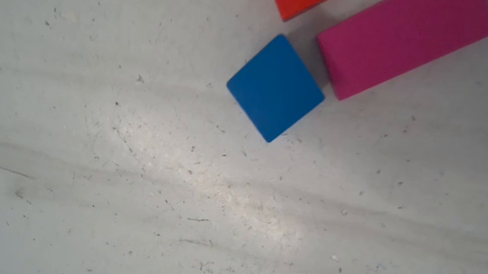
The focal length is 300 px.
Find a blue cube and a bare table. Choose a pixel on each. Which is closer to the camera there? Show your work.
Blue cube: at (275, 88), depth ≈ 12.3 cm
Bare table: at (56, 128), depth ≈ 17.8 cm
Compare the depths: 12.3 < 17.8
Closer: blue cube
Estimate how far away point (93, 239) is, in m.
0.198
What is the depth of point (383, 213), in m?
0.160
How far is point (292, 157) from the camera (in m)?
0.159
